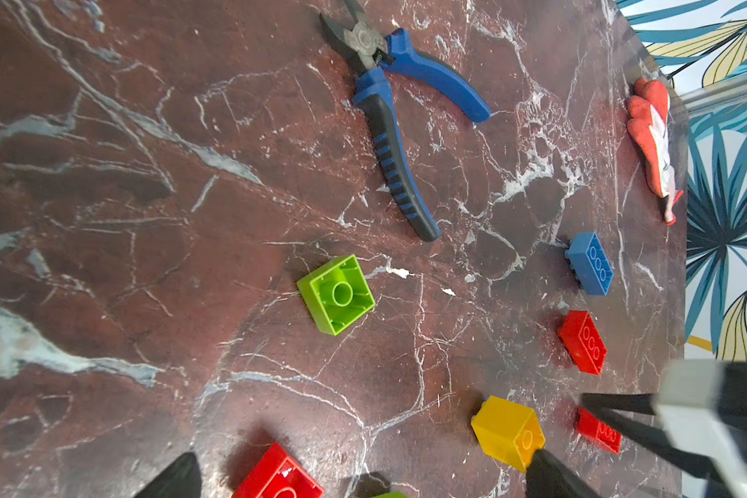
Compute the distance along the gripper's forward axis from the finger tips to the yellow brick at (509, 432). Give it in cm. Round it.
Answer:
roughly 11 cm
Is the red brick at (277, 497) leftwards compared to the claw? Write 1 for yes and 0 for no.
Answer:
1
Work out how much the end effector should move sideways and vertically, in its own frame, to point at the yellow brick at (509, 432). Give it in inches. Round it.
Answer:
right by 4 in; down by 5 in
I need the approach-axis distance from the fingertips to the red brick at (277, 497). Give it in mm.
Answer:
roughly 42 mm
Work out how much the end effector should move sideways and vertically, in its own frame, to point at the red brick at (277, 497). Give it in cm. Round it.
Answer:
left by 4 cm; down by 8 cm
